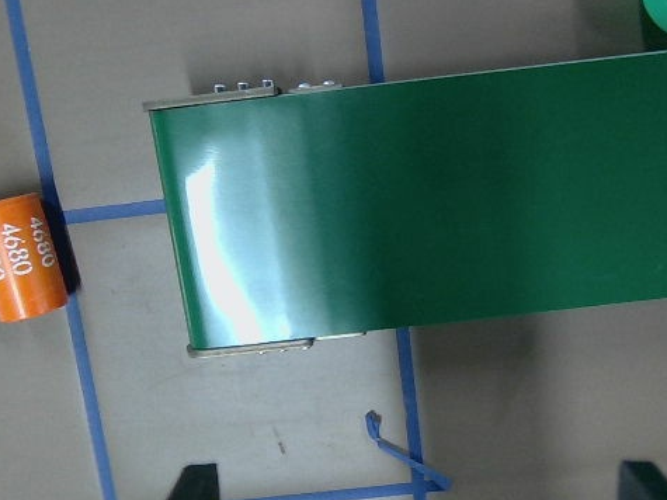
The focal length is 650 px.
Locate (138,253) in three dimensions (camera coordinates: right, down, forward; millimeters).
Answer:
(-140, 2, 479)

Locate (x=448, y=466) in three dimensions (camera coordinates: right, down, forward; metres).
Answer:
(0.089, 0.167, 0.501)

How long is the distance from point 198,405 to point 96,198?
0.170m

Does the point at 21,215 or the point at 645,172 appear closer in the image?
the point at 645,172

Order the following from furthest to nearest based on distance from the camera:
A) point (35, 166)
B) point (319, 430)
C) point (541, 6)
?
point (319, 430)
point (35, 166)
point (541, 6)

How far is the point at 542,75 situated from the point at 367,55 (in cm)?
12.7

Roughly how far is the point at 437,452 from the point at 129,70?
1.173 ft

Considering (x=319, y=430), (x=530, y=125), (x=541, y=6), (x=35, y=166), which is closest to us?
(x=530, y=125)

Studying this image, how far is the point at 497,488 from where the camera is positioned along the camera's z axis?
503 millimetres

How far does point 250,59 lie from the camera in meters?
0.446

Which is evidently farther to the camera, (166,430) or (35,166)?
(166,430)

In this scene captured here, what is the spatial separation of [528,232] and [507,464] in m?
0.209

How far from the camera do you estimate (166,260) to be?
47.8cm

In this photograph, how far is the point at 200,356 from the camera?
0.417 metres

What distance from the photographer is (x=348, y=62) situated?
442mm

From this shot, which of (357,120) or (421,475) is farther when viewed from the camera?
(421,475)

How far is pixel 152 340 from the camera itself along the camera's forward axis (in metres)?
0.492

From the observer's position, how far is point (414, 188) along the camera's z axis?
0.384 metres

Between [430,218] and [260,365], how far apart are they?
0.186m

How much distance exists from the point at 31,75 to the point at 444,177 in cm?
29.3

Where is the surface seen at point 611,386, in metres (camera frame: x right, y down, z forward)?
(0.209, 0.103, 0.481)

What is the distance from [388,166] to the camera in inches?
15.06

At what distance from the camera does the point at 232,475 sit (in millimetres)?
511
